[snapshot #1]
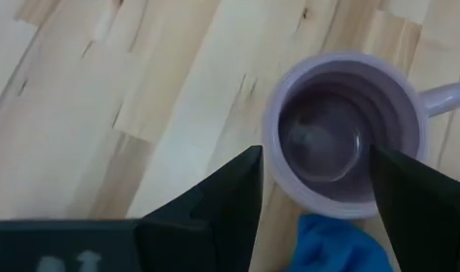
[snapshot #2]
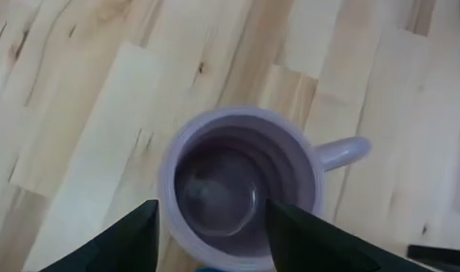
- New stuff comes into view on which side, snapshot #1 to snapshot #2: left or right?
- right
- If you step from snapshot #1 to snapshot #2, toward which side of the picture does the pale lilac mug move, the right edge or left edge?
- left edge
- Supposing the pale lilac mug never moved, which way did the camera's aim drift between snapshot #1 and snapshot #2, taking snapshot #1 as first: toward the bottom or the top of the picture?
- the top
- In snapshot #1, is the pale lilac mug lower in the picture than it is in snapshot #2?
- no
